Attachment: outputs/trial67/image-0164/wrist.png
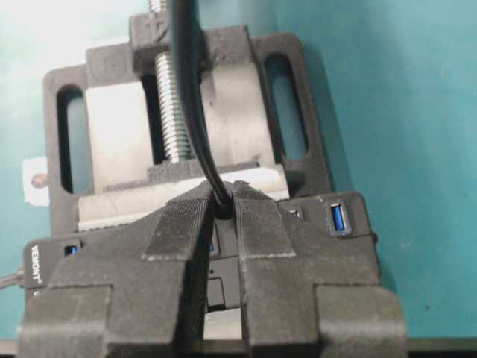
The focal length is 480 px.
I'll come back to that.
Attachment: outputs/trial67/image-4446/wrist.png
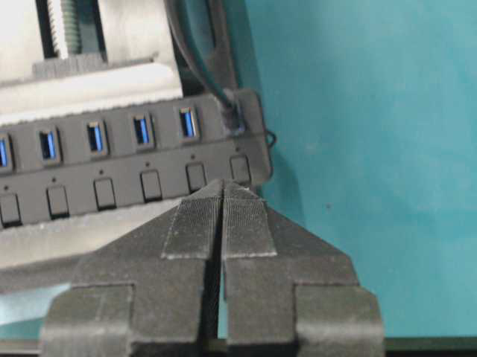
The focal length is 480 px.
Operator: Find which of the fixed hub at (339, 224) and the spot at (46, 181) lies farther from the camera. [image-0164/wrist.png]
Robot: the spot at (46, 181)
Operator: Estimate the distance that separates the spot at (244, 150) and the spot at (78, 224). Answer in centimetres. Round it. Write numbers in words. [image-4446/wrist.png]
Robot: eight centimetres
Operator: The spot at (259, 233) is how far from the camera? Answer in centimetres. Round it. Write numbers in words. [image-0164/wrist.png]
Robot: eleven centimetres
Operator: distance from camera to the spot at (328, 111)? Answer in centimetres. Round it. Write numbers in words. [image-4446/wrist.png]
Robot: twenty-eight centimetres
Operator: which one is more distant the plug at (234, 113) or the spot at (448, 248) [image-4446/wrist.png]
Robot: the spot at (448, 248)
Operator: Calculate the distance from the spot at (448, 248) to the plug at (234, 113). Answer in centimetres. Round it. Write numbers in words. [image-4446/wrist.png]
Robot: sixteen centimetres
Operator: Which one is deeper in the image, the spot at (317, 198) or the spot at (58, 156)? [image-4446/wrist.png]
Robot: the spot at (317, 198)
